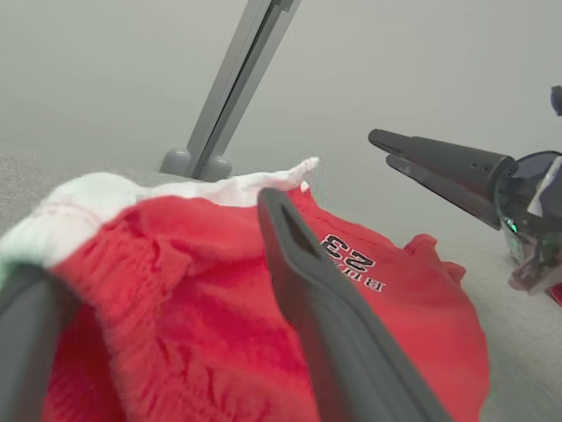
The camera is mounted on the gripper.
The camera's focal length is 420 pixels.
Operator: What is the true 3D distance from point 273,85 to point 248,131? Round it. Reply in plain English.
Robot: About 8 centimeters, straight-line.
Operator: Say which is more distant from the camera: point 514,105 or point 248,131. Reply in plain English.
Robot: Probably point 514,105.
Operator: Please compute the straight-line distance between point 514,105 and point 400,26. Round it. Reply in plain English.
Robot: Estimated: 28 centimeters.
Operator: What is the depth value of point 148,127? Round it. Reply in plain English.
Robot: Maybe 55 centimeters.
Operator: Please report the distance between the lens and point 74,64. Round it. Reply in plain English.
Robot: Approximately 46 centimeters.
